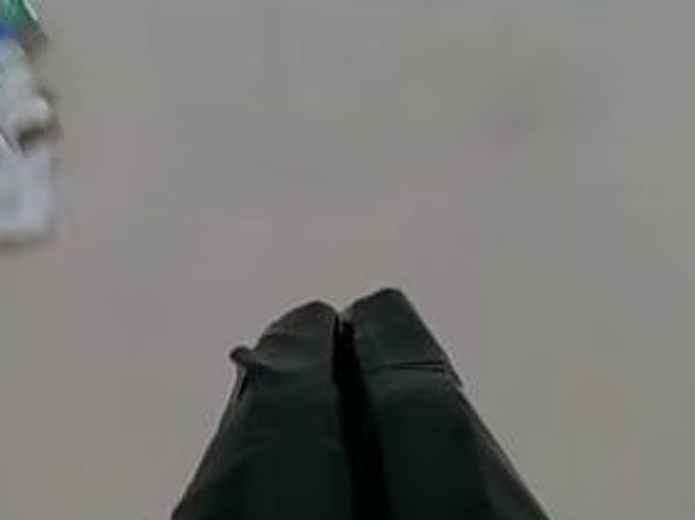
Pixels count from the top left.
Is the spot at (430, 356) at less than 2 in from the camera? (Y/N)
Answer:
N
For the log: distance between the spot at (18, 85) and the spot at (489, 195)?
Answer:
5.1 in
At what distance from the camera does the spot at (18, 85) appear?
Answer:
10.0 in
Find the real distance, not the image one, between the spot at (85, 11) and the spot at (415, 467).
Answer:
8.7 in
